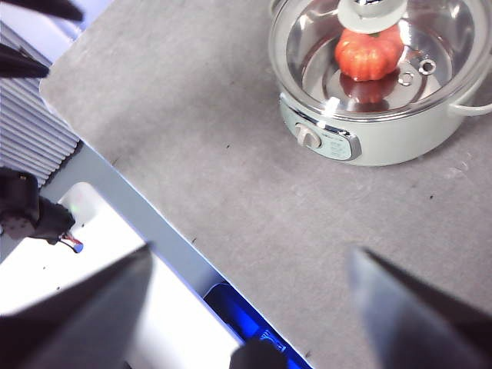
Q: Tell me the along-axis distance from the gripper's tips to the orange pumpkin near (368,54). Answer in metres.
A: Around 0.339 m forward.
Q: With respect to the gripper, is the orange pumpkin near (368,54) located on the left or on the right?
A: Easy: right.
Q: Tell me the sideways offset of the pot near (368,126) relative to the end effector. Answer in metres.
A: From here, 0.123 m to the right.
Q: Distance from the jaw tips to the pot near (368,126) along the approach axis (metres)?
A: 0.246 m along the approach axis.
